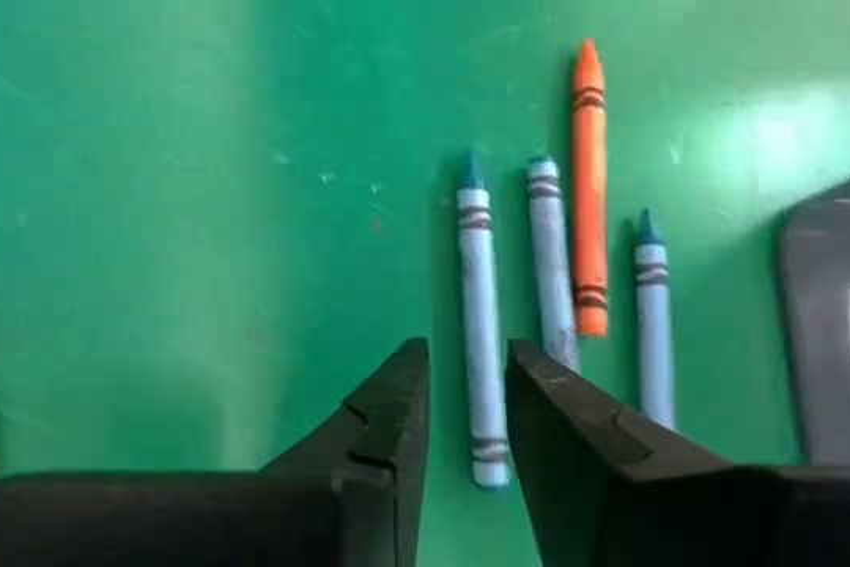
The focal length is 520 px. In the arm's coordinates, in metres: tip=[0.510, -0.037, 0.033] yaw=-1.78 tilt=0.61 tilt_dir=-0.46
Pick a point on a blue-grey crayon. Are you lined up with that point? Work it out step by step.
Blue-grey crayon: at (485, 386)
Spot straight below the gripper: (448, 372)
Error right in the picture ≈ 0.008 m
Error up in the picture ≈ -0.004 m
Picture right, in the arm's axes = (cos(yaw), sin(yaw)) = (cos(-1.78), sin(-1.78)) = (-0.208, -0.978)
Picture up, in the arm's axes = (-sin(yaw), cos(yaw)) = (0.978, -0.208)
Move = error right × picture right + error up × picture up = 0.008 × (-0.208, -0.978) + (-0.004) × (0.978, -0.208) = (-0.006, -0.007) m
New position = tip + move = (0.510, -0.037) + (-0.006, -0.007) = (0.504, -0.044) m
Distance to move = √((-0.006)² + (-0.007)²) = 0.009 m
Lined up (within 0.02 m)? 0.009 < 0.02, so yes
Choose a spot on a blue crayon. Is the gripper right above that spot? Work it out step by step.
Blue crayon: at (542, 170)
Spot straight below the gripper: (448, 372)
Error right in the picture ≈ 0.026 m
Error up in the picture ≈ 0.057 m
Picture right, in the arm's axes = (cos(yaw), sin(yaw)) = (cos(-1.78), sin(-1.78)) = (-0.208, -0.978)
Picture up, in the arm's axes = (-sin(yaw), cos(yaw)) = (0.978, -0.208)
Move = error right × picture right + error up × picture up = 0.026 × (-0.208, -0.978) + 0.057 × (0.978, -0.208) = (0.050, -0.037) m
New position = tip + move = (0.510, -0.037) + (0.050, -0.037) = (0.560, -0.074) m
Distance to move = √(0.050² + (-0.037)²) = 0.062 m
Lined up (within 0.02 m)? 0.062 ≥ 0.02, so no
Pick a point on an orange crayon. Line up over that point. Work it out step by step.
Orange crayon: at (591, 84)
Spot straight below the gripper: (448, 372)
Error right in the picture ≈ 0.042 m
Error up in the picture ≈ 0.086 m
Picture right, in the arm's axes = (cos(yaw), sin(yaw)) = (cos(-1.78), sin(-1.78)) = (-0.208, -0.978)
Picture up, in the arm's axes = (-sin(yaw), cos(yaw)) = (0.978, -0.208)
Move = error right × picture right + error up × picture up = 0.042 × (-0.208, -0.978) + 0.086 × (0.978, -0.208) = (0.075, -0.059) m
New position = tip + move = (0.510, -0.037) + (0.075, -0.059) = (0.585, -0.096) m
Distance to move = √(0.075² + (-0.059)²) = 0.095 m
Lined up before the move (within 0.02 m)? 0.095 ≥ 0.02, so no
